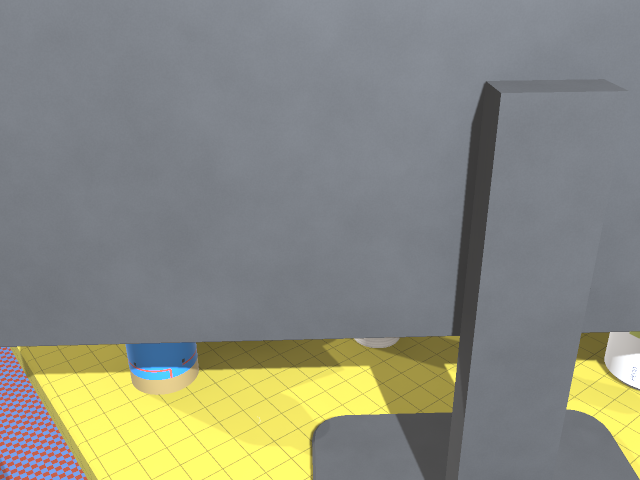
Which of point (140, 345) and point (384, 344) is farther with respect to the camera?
point (384, 344)

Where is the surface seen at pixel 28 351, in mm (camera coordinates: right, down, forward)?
(-266, 102, 586)

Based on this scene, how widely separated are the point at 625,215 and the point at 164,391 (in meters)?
0.374

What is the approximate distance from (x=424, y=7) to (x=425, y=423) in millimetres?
313

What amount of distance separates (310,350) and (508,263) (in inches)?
12.04

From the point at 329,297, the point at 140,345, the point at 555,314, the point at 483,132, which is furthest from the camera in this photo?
the point at 140,345

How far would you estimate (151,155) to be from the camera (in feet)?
1.007

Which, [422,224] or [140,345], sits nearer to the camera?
[422,224]

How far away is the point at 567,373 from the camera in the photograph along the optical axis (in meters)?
0.337

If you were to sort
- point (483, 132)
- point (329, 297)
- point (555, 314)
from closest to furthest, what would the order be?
point (483, 132), point (555, 314), point (329, 297)

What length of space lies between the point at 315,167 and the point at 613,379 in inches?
14.66

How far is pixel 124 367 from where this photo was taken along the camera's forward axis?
22.15 inches

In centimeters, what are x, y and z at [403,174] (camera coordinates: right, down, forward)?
(4.1, -3.2, 31.5)

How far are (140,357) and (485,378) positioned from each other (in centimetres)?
29.2

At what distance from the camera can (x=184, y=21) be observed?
281mm

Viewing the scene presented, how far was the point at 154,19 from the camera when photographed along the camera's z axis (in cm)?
28.0

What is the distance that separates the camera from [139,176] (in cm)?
31.1

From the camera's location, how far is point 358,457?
0.450 m

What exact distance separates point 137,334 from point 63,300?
1.67 inches

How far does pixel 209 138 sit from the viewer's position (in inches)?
11.97

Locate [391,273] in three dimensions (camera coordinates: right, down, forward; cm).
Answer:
(3.8, 1.8, 33.8)

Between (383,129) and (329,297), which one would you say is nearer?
(383,129)

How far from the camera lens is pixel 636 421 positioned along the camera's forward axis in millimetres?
495
